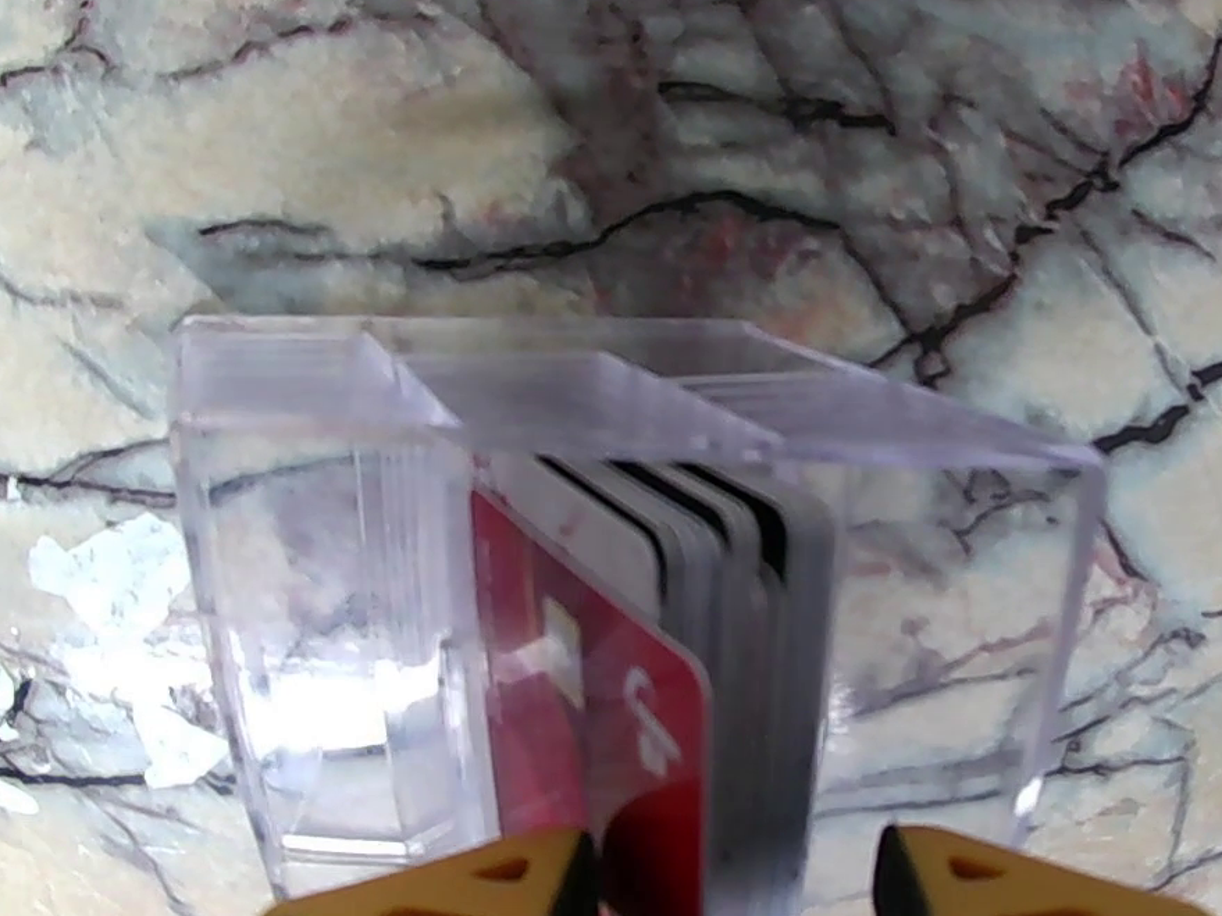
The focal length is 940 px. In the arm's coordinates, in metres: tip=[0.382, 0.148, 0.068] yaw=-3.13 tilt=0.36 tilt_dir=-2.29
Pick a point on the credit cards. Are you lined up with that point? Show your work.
Credit cards: pixel (763, 669)
Where the gripper would land: (769, 794)
Error right in the picture ≈ -0.003 m
Error up in the picture ≈ 0.021 m
Picture right, in the arm's axes = (cos(yaw), sin(yaw)) = (cos(-3.13), sin(-3.13)) = (-1.000, -0.012)
Picture up, in the arm's axes = (-sin(yaw), cos(yaw)) = (0.012, -1.000)
Move = error right × picture right + error up × picture up = -0.003 × (-1.000, -0.012) + 0.021 × (0.012, -1.000) = (0.003, -0.021) m
New position = tip + move = (0.382, 0.148) + (0.003, -0.021) = (0.385, 0.127) m
Length of the move = √(0.003² + (-0.021)²) = 0.021 m
Lined up (within 0.02 m)? 0.021 ≥ 0.02, so no
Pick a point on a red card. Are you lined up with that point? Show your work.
Red card: pixel (598, 669)
Where the gripper would land: (769, 794)
Error right in the picture ≈ -0.017 m
Error up in the picture ≈ 0.015 m
Picture right, in the arm's axes = (cos(yaw), sin(yaw)) = (cos(-3.13), sin(-3.13)) = (-1.000, -0.012)
Picture up, in the arm's axes = (-sin(yaw), cos(yaw)) = (0.012, -1.000)
Move = error right × picture right + error up × picture up = -0.017 × (-1.000, -0.012) + 0.015 × (0.012, -1.000) = (0.017, -0.015) m
New position = tip + move = (0.382, 0.148) + (0.017, -0.015) = (0.399, 0.133) m
Length of the move = √(0.017² + (-0.015)²) = 0.023 m
Lined up (within 0.02 m)? 0.023 ≥ 0.02, so no
